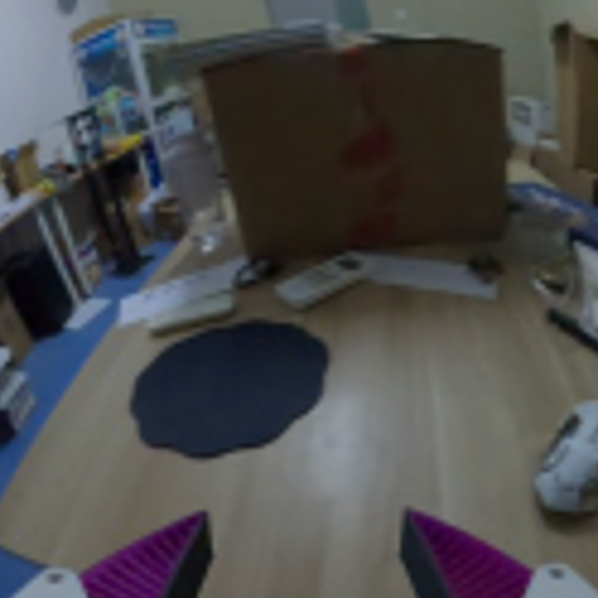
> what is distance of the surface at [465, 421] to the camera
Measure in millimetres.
Approx. 333 mm.
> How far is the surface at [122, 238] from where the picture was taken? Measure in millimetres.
Approx. 2606 mm.
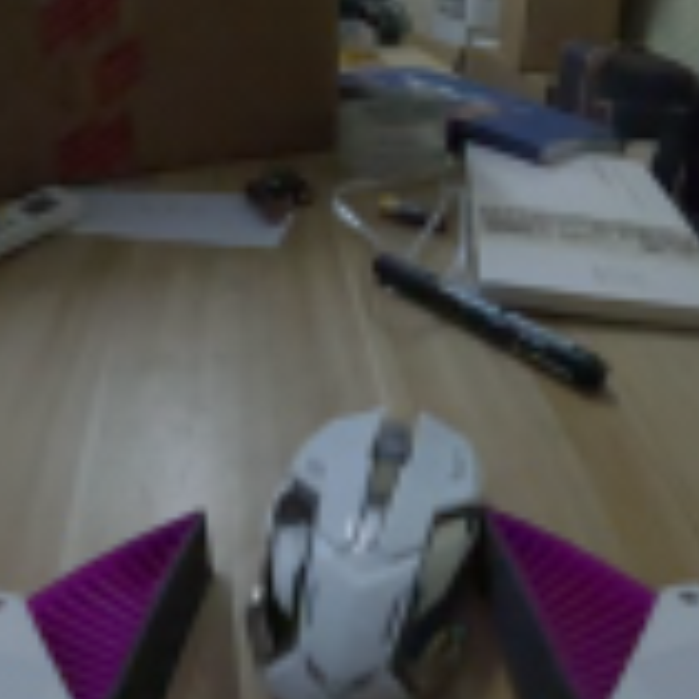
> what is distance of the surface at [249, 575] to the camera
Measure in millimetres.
Approx. 196 mm.
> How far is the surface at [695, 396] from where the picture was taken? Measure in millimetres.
Approx. 264 mm.
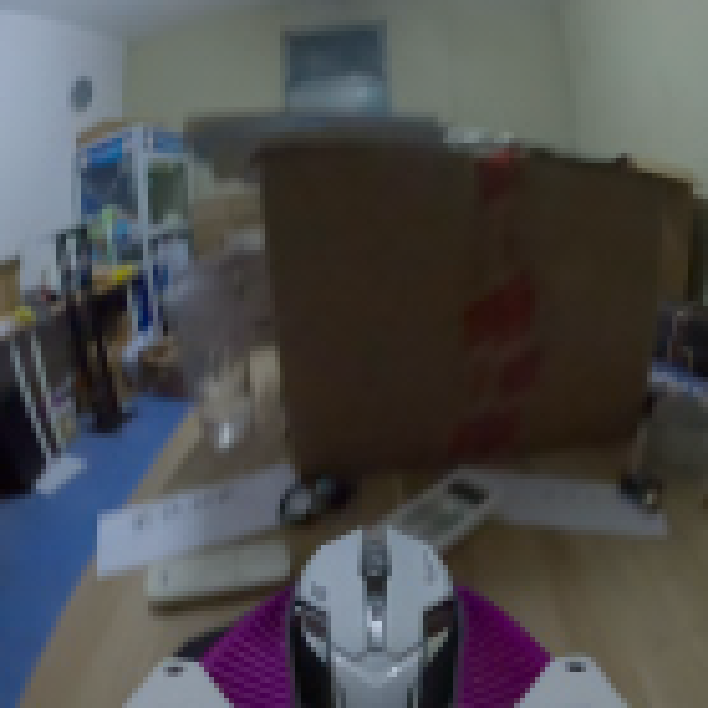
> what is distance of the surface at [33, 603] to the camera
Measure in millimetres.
Approx. 968 mm.
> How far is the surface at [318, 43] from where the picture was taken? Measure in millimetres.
Approx. 3142 mm.
